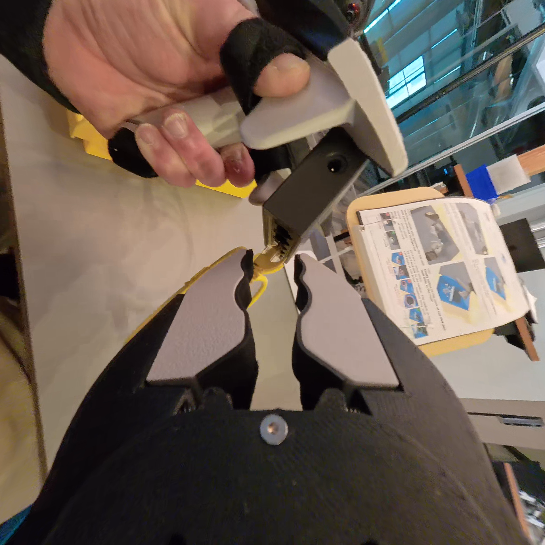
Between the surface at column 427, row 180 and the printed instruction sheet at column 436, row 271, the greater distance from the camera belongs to the surface at column 427, row 180.
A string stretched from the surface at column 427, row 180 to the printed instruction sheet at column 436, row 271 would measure five thousand seven hundred forty-six millimetres.
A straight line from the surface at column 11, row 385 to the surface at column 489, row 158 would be five thousand seven hundred eighty-two millimetres long.
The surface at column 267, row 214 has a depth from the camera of one hundred six millimetres.
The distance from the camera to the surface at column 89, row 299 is two hundred thirty-six millimetres.
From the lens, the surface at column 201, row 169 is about one hundred forty-seven millimetres away.
